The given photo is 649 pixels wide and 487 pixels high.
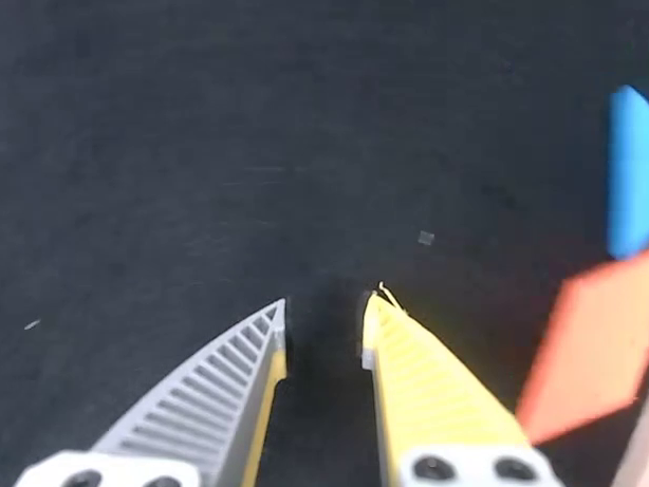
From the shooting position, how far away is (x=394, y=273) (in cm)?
13.8

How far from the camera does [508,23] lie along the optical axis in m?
0.141

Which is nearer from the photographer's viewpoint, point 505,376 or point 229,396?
point 229,396

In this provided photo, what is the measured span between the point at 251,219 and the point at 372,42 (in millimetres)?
62

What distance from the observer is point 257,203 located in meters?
0.136

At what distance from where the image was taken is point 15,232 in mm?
133

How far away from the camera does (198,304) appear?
0.443 ft

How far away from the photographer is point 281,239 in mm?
136

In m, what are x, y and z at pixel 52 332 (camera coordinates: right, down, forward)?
(-0.076, 0.025, 0.133)

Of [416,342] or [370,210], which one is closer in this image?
[416,342]

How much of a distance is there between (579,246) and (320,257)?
0.244 ft

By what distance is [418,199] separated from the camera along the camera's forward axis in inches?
5.44

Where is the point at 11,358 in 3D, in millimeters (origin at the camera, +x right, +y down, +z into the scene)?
(-87, 32, 133)

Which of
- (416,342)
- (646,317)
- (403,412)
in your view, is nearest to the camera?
(403,412)

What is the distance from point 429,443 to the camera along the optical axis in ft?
0.268

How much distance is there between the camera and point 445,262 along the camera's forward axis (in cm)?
13.8

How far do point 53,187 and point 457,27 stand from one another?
0.124 meters

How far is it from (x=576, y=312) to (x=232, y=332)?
0.091m

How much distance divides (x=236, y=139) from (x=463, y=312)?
0.081m

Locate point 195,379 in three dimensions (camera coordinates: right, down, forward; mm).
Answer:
(-26, 27, 97)

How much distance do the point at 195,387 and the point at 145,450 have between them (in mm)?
17

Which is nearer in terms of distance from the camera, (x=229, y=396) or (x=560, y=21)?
(x=229, y=396)

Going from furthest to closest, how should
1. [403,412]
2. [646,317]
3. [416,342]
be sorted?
[646,317], [416,342], [403,412]
